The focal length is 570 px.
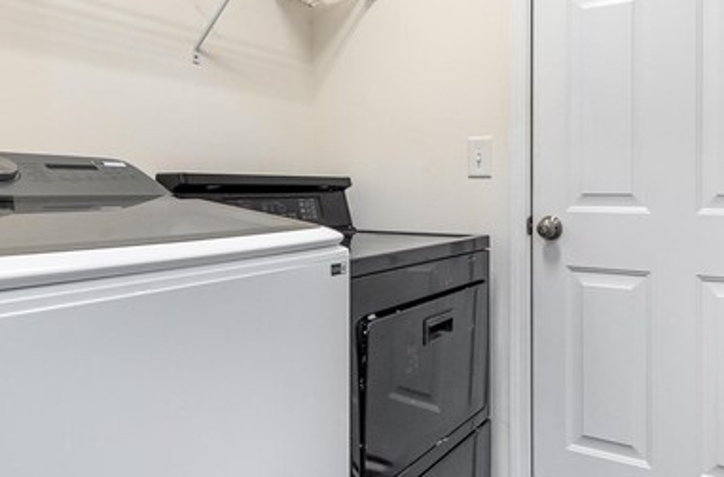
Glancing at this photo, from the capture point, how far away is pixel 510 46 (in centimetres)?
170

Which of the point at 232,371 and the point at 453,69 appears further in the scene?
the point at 453,69

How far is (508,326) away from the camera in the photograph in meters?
1.80

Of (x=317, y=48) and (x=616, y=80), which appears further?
(x=317, y=48)

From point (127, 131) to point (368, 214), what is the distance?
823mm

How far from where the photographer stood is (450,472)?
1.63m

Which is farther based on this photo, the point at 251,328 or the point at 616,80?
the point at 616,80

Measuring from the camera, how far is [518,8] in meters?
1.67

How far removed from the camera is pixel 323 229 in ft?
3.43

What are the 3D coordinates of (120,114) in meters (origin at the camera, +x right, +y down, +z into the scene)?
(-0.66, -0.35, 1.64)

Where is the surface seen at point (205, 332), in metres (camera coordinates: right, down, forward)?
(-0.20, 0.12, 0.81)

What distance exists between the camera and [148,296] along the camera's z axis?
2.46 ft

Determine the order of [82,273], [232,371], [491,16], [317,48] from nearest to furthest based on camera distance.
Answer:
[82,273]
[232,371]
[491,16]
[317,48]

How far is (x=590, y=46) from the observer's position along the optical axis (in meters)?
1.57

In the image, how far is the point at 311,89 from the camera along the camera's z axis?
2.22 metres

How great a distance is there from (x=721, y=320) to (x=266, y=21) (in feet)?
5.72

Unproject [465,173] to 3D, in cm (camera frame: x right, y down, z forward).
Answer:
(35, -22, 185)

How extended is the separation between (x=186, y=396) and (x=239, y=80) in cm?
140

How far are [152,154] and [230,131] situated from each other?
29cm

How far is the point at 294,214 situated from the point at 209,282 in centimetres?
102

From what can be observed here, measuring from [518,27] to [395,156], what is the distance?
24.2 inches

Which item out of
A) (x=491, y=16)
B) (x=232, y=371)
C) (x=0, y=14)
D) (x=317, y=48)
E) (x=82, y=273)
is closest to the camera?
(x=82, y=273)

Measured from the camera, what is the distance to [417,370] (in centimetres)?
145
